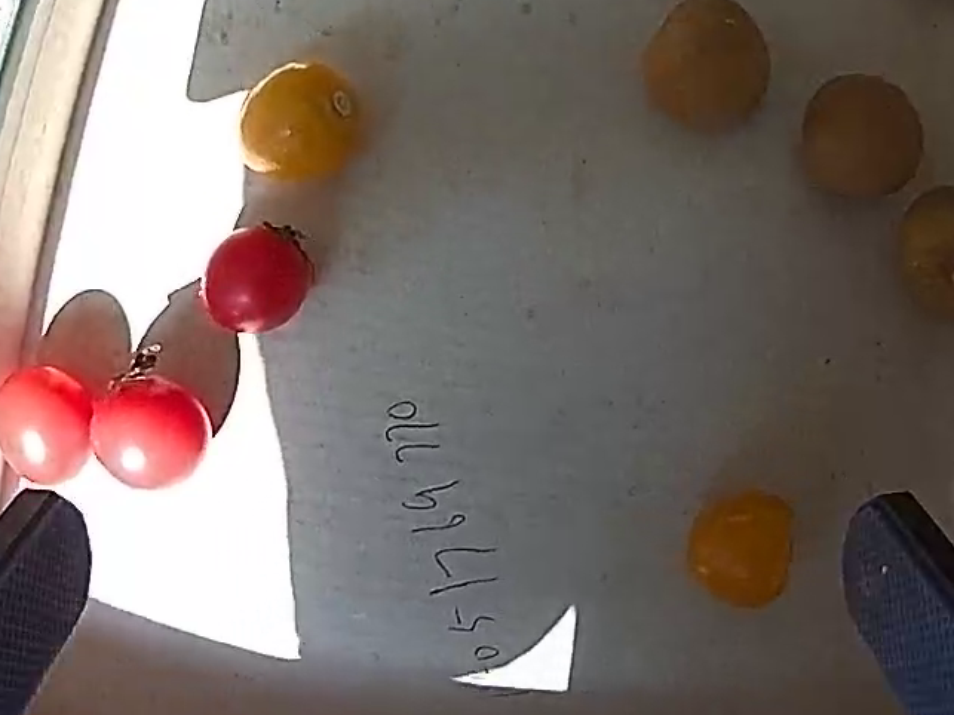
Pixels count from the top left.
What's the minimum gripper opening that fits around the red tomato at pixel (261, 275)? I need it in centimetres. Just about 2.1 cm.
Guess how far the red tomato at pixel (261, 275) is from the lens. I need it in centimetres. I'd estimate 16.6 cm.
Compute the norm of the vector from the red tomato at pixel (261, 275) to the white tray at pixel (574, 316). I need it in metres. Around 0.062 m.
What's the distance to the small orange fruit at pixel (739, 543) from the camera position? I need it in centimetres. Close to 16.0 cm.
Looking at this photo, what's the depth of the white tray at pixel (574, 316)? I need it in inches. Its depth is about 7.1 in.
